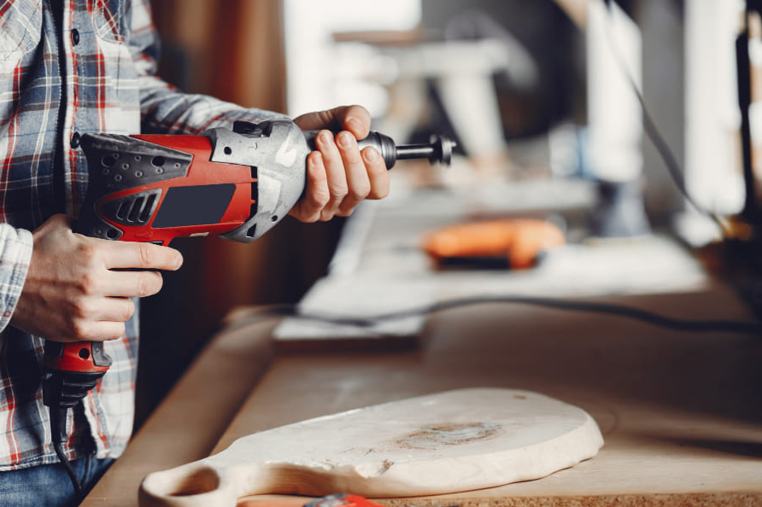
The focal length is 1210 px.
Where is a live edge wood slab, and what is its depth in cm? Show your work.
Location: (382, 452)
Opposite edges: (139, 490), (594, 422)
Apparent span = sqrt((594 - 139)**2 + (490 - 422)**2) = 460 px
True span ~ 35.6 cm
Distance from the camera = focal length * true span / apparent span = 1210 * 35.6 / 460 = 93.6 cm
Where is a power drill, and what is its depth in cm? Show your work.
Location: (190, 206)
Opposite edges: (46, 342), (446, 137)
Apparent span = sqrt((446 - 46)**2 + (342 - 137)**2) = 449 px
True span ~ 37.4 cm
Distance from the camera = focal length * true span / apparent span = 1210 * 37.4 / 449 = 100.8 cm
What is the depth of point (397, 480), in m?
0.903
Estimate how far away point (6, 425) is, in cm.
107.9
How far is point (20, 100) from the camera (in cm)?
106.5
